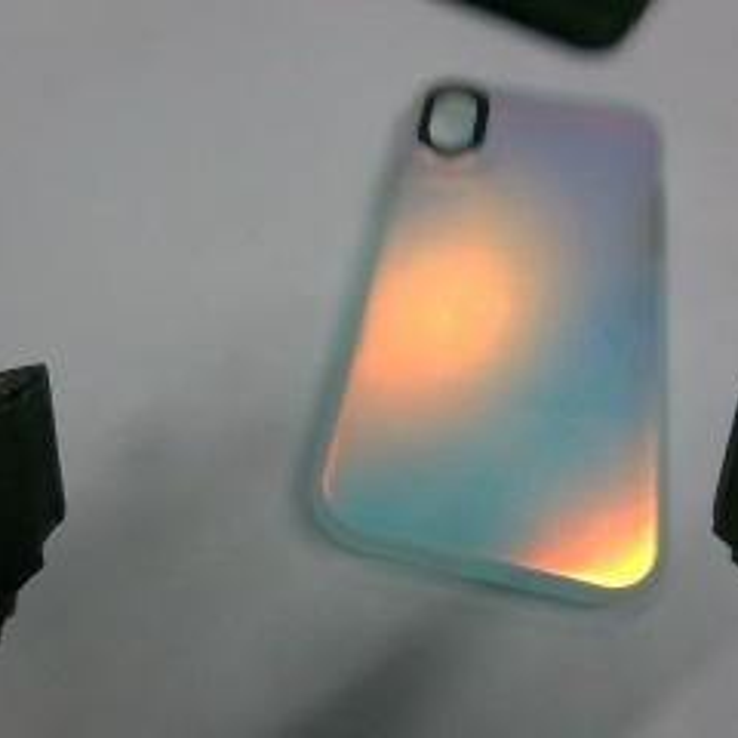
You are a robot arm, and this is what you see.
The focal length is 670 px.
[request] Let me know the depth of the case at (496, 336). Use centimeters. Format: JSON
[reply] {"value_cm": 17.3}
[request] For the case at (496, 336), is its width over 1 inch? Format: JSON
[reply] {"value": true}
